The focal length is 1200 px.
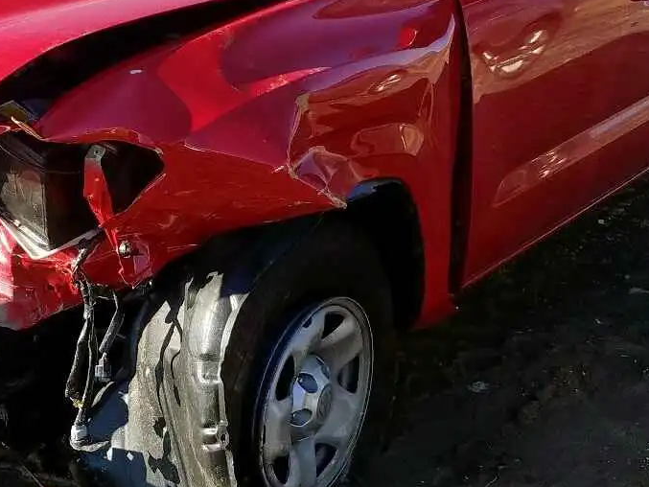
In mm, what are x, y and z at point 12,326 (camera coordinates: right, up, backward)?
(-617, -166, -2331)

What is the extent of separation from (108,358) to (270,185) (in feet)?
1.73

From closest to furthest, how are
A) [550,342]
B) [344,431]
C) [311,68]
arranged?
[311,68], [344,431], [550,342]

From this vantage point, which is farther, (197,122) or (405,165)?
(405,165)

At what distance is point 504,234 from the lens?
3.57m

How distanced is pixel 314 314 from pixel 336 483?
0.55m

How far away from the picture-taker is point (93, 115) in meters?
2.24

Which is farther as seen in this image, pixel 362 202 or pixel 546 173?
pixel 546 173

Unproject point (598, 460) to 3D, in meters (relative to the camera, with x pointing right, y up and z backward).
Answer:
(0.78, -0.62, -3.60)

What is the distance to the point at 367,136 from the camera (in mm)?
2797

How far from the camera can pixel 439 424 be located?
3.72 m

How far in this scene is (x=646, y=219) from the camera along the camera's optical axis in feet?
17.9

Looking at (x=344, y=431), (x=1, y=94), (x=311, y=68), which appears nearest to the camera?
(x=1, y=94)

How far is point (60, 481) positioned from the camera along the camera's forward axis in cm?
263

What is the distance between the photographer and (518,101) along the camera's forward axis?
339 centimetres

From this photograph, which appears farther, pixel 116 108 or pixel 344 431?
pixel 344 431

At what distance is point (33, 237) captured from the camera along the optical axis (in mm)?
2362

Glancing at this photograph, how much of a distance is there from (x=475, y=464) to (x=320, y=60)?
141cm

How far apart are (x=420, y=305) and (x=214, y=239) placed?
2.73 feet

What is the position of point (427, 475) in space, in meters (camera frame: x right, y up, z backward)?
(0.28, -0.65, -3.46)

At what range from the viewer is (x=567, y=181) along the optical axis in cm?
381

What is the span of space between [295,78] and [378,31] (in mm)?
350

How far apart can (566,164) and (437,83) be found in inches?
34.2
